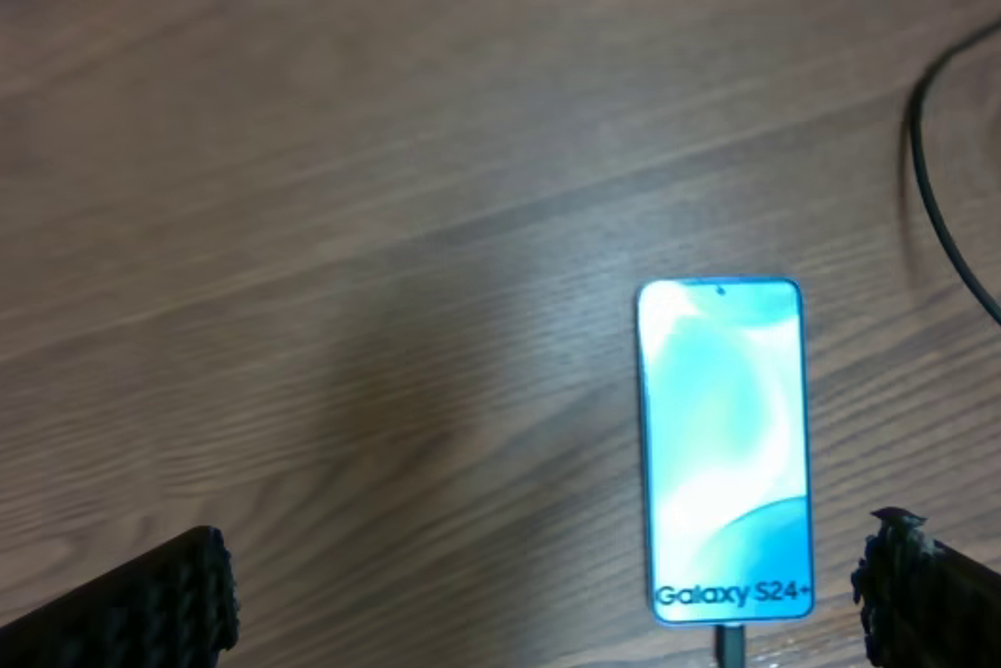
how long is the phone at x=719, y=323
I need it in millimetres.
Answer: 158 mm
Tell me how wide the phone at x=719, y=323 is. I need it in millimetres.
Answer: 74 mm
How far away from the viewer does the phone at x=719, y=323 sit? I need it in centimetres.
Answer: 28.3 cm
